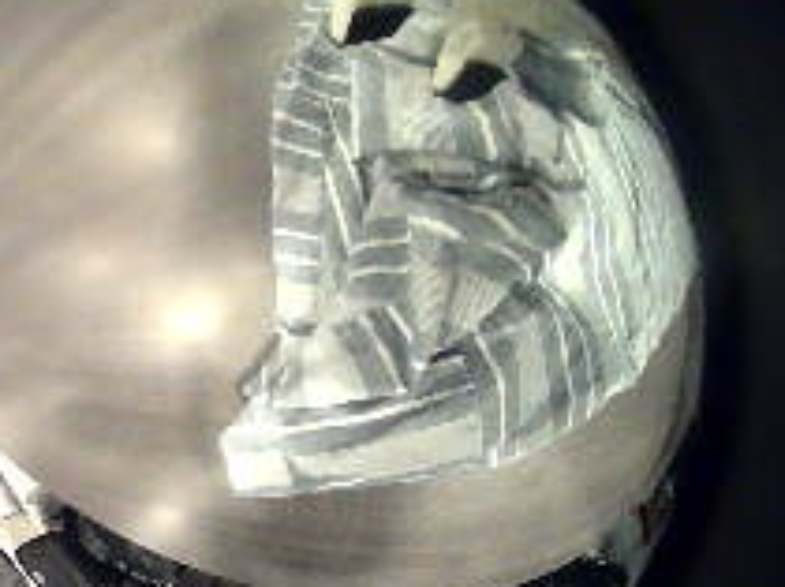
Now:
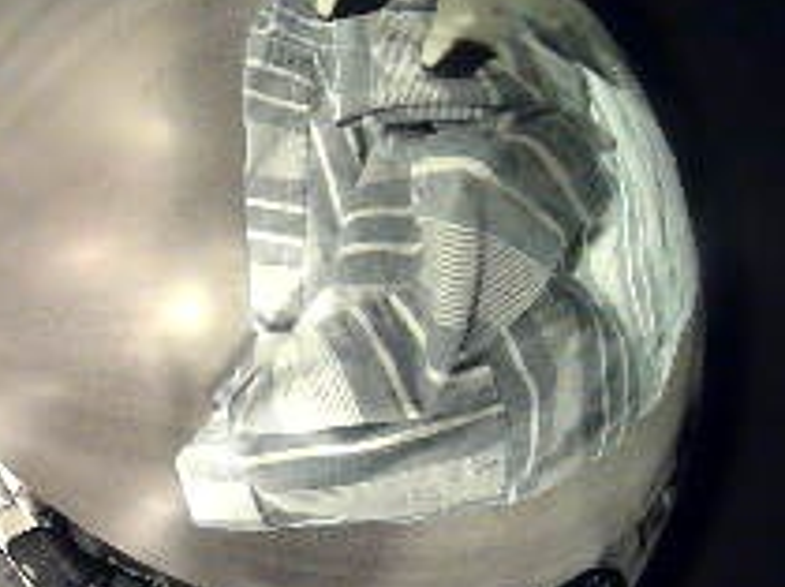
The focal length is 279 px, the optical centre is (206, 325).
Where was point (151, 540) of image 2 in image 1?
[178, 528]
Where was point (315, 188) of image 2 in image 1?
[329, 222]
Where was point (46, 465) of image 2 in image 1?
[76, 464]
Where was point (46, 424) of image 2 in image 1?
[77, 424]
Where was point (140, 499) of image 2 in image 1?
[169, 490]
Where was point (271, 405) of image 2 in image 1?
[301, 386]
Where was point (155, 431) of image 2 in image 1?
[185, 428]
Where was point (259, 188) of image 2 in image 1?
[283, 220]
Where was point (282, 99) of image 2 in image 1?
[302, 147]
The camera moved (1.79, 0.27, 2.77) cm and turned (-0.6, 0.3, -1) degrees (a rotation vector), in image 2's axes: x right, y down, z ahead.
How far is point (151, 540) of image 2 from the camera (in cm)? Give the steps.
Match in image 1: (178, 528)
Lens distortion: too large to triangulate
Estimated depth ≈ 24.6 cm
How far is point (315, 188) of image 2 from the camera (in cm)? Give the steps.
Match in image 1: (329, 222)
Lens distortion: too large to triangulate
Estimated depth ≈ 10.4 cm
